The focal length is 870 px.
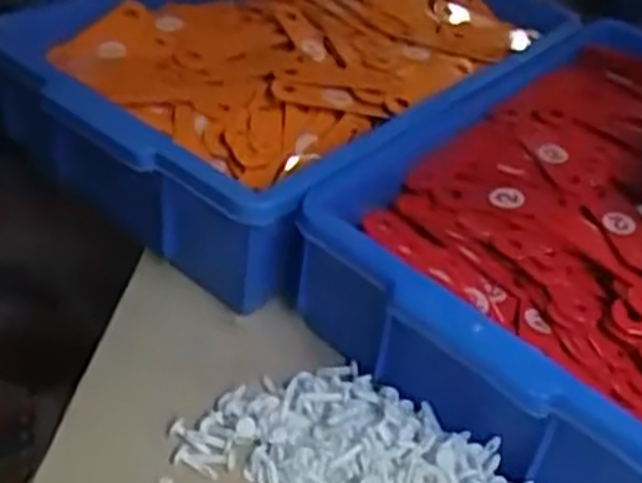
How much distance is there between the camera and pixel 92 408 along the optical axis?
46.0cm

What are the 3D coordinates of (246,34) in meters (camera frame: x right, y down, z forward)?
(-0.050, -0.140, 0.593)

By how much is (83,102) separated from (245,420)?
0.199 metres

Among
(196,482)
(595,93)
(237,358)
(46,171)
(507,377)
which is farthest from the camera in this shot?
(46,171)

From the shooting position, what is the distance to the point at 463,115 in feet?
1.801

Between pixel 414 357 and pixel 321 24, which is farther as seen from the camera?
pixel 321 24

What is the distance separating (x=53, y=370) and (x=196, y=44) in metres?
0.709

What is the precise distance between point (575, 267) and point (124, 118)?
0.260m

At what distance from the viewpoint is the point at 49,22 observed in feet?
1.912

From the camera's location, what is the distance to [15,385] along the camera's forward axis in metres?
1.173

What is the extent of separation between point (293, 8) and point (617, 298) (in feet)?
0.991

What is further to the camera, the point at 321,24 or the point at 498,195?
the point at 321,24

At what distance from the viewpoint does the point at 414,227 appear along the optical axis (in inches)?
19.40

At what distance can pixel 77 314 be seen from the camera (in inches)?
43.33

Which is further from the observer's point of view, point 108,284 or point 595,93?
point 108,284

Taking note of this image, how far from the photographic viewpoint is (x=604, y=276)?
0.461 m

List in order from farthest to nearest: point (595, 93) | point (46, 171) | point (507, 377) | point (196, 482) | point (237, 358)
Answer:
point (46, 171) → point (595, 93) → point (237, 358) → point (196, 482) → point (507, 377)

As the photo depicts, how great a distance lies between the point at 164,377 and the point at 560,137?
279 millimetres

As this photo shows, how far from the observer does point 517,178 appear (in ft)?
1.675

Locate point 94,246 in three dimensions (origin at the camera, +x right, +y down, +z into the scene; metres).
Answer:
(-0.264, 0.006, 1.025)

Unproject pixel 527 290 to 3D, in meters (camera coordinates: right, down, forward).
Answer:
(0.110, 0.026, 0.461)

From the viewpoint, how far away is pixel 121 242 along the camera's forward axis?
101.0 cm

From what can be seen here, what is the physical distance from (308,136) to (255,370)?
5.87 inches
